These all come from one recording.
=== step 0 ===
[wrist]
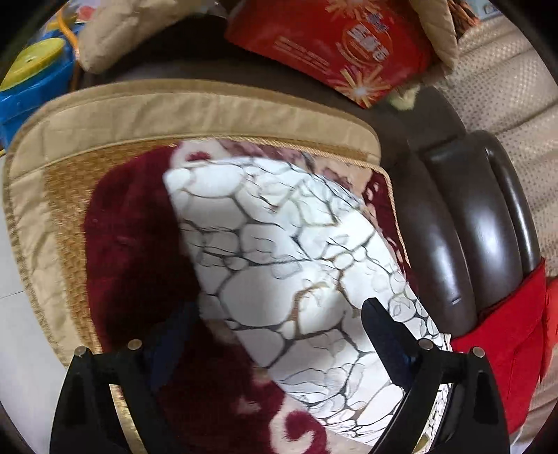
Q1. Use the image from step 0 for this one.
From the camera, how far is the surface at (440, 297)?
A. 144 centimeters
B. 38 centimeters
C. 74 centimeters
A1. B

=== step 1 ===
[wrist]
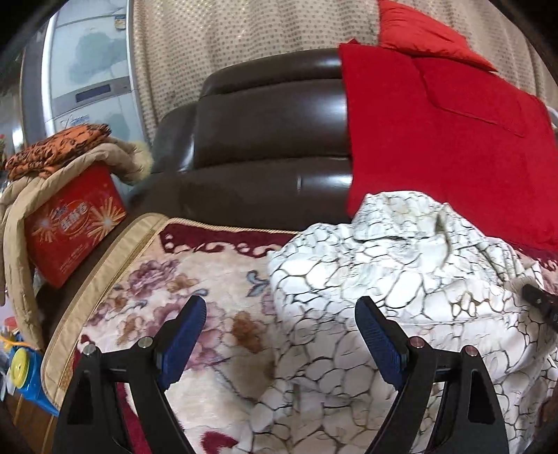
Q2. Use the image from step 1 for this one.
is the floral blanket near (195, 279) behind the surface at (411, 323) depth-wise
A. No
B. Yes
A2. B

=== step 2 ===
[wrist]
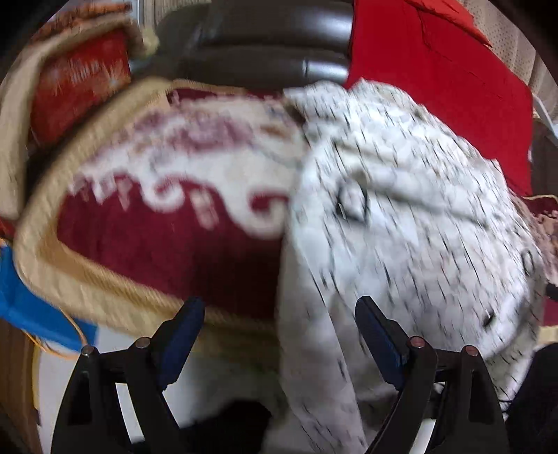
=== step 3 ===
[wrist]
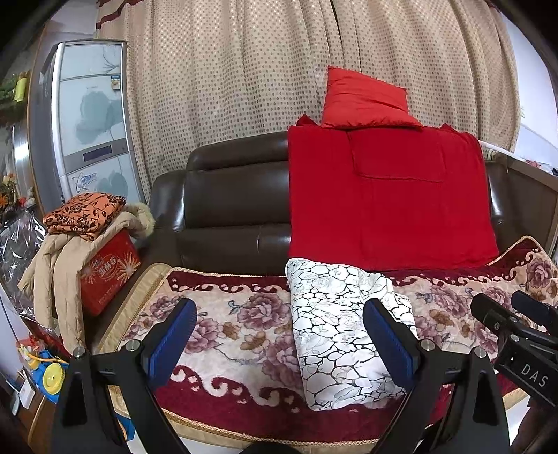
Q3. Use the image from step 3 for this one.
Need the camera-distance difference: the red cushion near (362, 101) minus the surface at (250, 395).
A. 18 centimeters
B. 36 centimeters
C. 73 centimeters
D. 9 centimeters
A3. B

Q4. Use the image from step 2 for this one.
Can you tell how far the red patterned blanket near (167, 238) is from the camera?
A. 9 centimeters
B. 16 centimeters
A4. B

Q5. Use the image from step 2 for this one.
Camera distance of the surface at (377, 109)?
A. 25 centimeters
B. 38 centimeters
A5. A

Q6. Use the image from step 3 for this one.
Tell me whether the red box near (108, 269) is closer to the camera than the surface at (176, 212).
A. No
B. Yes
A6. B

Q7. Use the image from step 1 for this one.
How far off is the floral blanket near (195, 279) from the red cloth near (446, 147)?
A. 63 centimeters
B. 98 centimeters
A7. A

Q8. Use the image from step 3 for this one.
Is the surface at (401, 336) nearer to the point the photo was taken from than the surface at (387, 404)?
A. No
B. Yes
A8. B

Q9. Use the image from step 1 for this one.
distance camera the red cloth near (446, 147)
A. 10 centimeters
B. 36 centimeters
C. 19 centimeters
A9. B

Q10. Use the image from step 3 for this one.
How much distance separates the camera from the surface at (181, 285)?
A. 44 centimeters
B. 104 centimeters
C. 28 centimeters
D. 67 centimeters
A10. D

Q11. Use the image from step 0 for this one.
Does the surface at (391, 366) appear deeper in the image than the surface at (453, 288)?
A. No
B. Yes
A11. A

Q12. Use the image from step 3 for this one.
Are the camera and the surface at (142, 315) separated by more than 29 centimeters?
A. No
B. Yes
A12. B

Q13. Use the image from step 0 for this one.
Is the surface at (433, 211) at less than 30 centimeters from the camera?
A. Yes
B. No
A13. B

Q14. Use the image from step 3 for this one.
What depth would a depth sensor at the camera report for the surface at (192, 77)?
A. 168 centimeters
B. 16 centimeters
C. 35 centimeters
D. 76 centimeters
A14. D

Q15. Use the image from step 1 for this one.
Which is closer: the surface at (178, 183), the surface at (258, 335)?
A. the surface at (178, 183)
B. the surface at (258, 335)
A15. B

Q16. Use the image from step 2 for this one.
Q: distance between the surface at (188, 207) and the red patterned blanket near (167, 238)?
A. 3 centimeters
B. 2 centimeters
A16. A

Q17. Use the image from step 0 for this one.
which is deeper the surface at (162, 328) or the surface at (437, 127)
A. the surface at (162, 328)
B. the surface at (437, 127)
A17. B

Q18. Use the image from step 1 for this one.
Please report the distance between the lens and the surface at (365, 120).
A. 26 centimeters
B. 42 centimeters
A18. B

